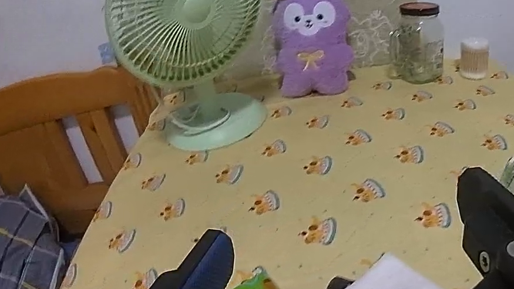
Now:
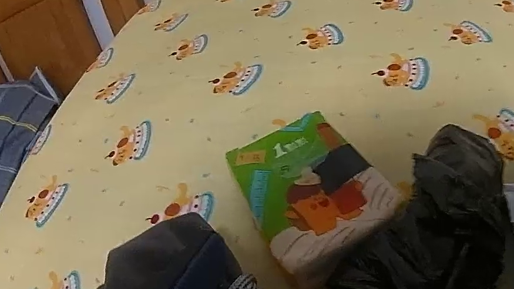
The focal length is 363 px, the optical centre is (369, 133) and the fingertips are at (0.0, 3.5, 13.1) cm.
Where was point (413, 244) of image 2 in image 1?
out of view
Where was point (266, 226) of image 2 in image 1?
out of view
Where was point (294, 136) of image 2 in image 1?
[250, 288]
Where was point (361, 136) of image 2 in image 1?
[290, 281]
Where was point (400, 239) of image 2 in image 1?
out of view
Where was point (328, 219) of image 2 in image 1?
out of view
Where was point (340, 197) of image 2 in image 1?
out of view
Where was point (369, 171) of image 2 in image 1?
out of view
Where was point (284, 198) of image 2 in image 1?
out of view
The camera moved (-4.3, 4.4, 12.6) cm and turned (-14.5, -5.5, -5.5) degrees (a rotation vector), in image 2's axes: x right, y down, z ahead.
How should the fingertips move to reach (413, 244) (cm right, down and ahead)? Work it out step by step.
In image 1: out of view, so can't triangulate
Depth by eye ≈ 11.7 cm
Right of the camera = (x - centre x) * depth / focal length = (413 - 369) * 11.7 / 363 = 1.4 cm
Down from the camera = (y - centre y) * depth / focal length = (244 - 133) * 11.7 / 363 = 3.6 cm
Offset = (right, down, depth) - fingertips = (1.4, 3.6, 11.7) - (0.0, 3.5, 13.1) = (1.4, 0.1, -1.4) cm
If I closed now, would that point be between the fingertips? yes
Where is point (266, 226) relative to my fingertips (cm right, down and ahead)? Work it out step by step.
In image 1: out of view, so can't triangulate
Depth by eye ≈ 13.0 cm
Right of the camera ≈ -3.9 cm
Down from the camera ≈ 3.5 cm
Offset = (right, down, depth) - fingertips = (-3.9, 3.5, 13.0) - (0.0, 3.5, 13.1) = (-3.9, 0.0, -0.1) cm
If I closed now, would that point be between the fingertips? maybe
